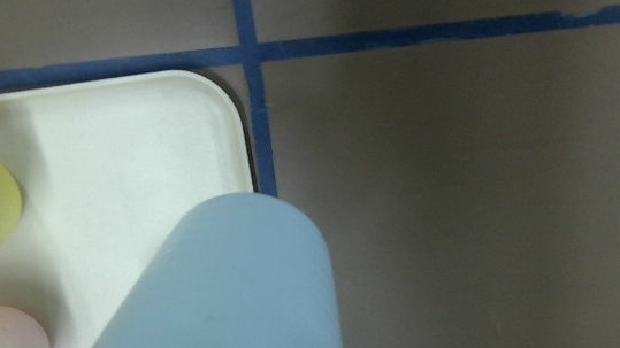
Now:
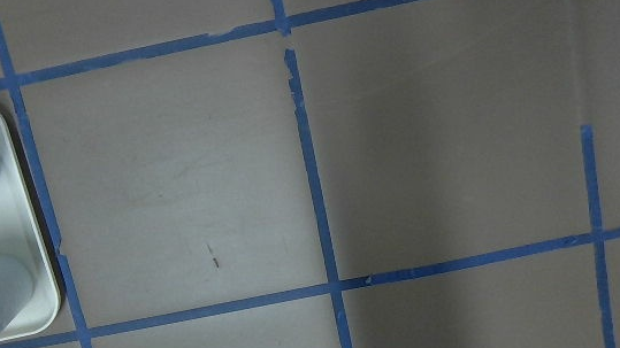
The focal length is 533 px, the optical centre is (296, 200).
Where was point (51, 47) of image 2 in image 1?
[322, 6]
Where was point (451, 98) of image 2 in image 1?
out of view
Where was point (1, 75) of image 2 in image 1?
[237, 43]
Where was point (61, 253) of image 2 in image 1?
hidden
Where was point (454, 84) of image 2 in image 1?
out of view
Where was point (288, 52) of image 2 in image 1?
out of view
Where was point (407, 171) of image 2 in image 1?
out of view
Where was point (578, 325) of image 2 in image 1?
out of view
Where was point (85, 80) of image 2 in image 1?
[365, 63]
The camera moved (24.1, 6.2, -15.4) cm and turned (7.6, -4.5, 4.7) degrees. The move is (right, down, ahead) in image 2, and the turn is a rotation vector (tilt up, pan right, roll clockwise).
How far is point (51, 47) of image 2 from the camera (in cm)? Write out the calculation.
Match in image 1: (322, 6)
Lens distortion: small
Without the rotation = (322, 6) rotated by (-7.6, 4.5, -4.7) degrees = (350, 79)
Parallax in x = 350 − 51 = 299 px
Pixels from centre = 350 − 296 = 54 px
Depth = (focal length × move right − pixels from centre × move ahead) / parallax = (533 × 24.1 − 54 × (-15.4)) / 299 = (12845.3 − (-831.6)) / 299 = 13676.9 / 299 = 45.7 cm
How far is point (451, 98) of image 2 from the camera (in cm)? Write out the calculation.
Match in image 1: out of view, so can't triangulate
Estimated depth ≈ 46.0 cm
